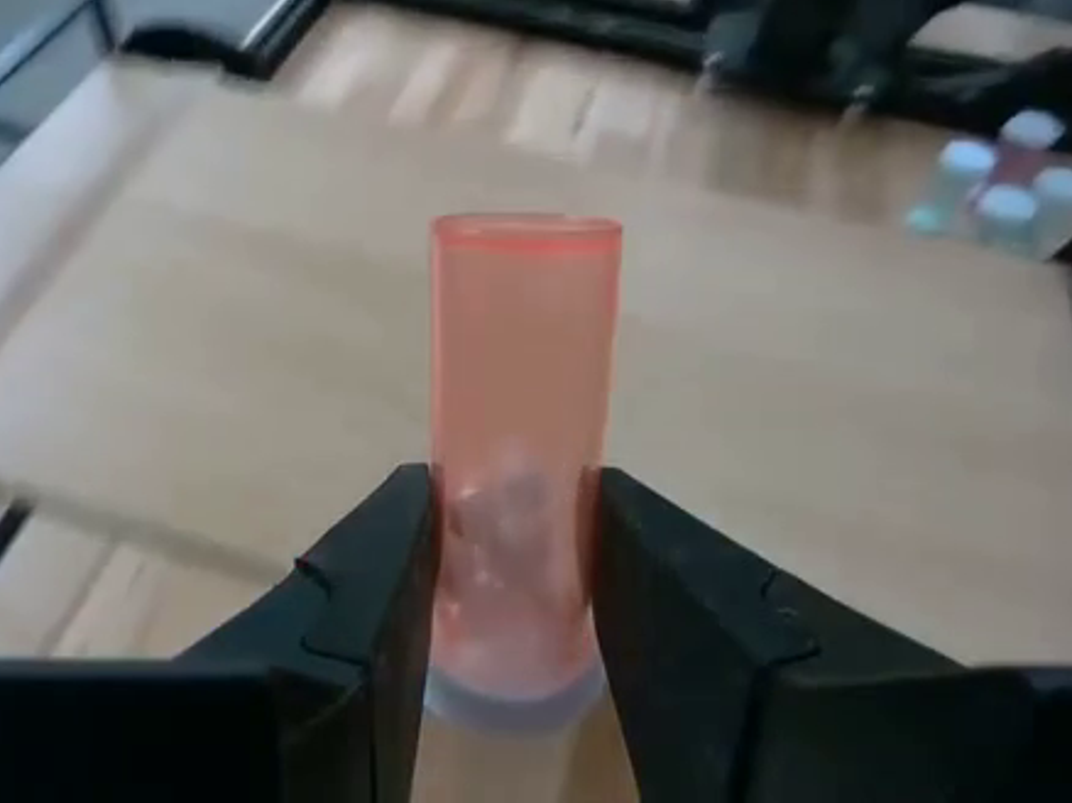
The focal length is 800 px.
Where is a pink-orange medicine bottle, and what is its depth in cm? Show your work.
Position in the image: (524, 339)
Endpoints: (523, 701), (526, 216)
Size in pixels = √((526 − 523)² + (701 − 216)²) = 485 px
Physical size ≈ 6.0 cm
Depth = focal length × physical size / size in pixels = 800 × 6.0 / 485 = 9.9 cm
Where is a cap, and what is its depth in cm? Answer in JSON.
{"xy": [512, 701], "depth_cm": 9.9}
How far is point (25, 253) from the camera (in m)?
0.282
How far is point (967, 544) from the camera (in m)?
0.227
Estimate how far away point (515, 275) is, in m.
0.091
